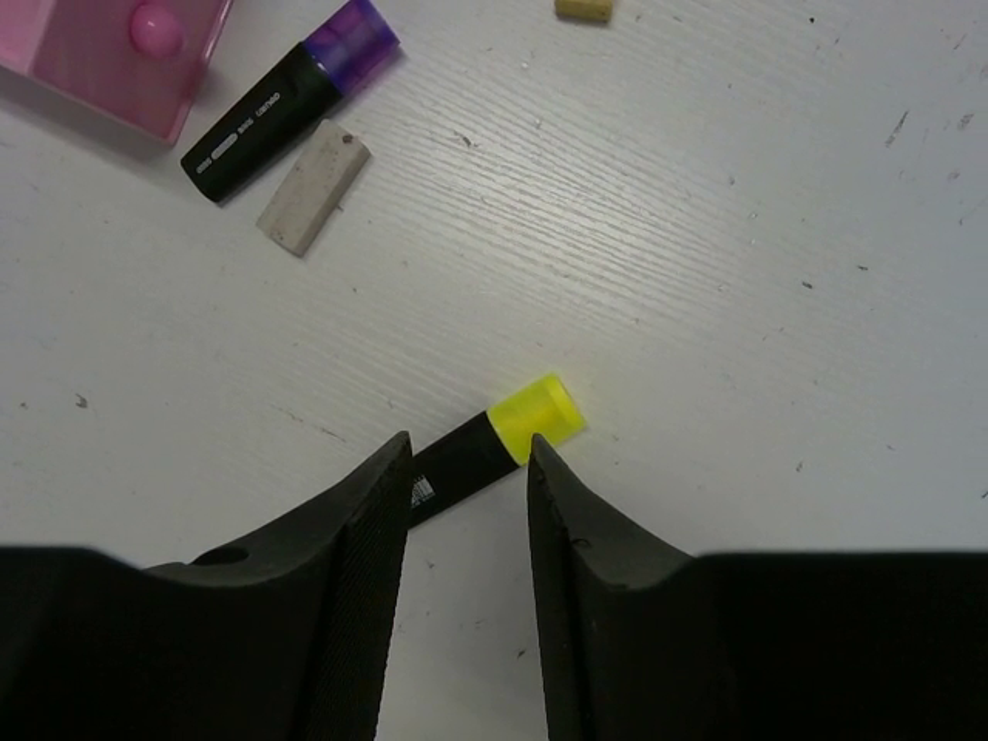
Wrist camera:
For a two-finger grasp, how wide is the whitish eraser at pixel (x=334, y=155)?
Around 2.3 cm.
How far is the whitish eraser at pixel (x=334, y=155) from where the picture was taken?
Around 24.6 cm.
What's the overall length of the whitish eraser at pixel (x=334, y=155)?
Around 5.3 cm.
The yellow-ended black highlighter at pixel (x=485, y=448) — depth?
Around 24.5 cm.
Taking depth into account, what's the distance between the yellow-ended black highlighter at pixel (x=485, y=448) and the whitish eraser at pixel (x=334, y=155)?
Around 13.5 cm.
